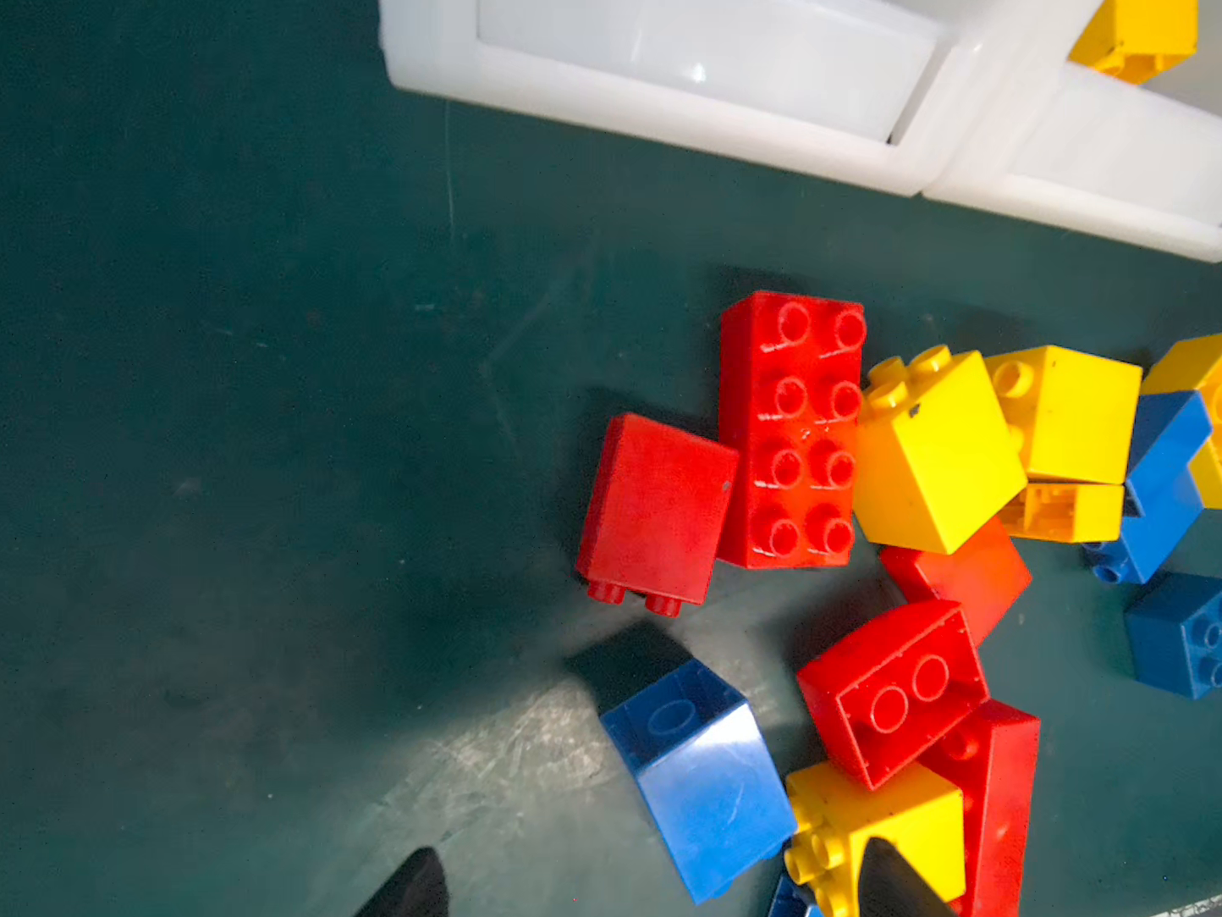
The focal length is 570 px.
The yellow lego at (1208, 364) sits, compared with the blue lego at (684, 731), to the right in the photo.
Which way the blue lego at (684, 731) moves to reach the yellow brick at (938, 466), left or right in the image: right.
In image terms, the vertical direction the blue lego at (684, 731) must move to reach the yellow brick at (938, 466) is up.
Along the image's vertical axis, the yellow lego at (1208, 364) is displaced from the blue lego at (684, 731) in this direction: up.
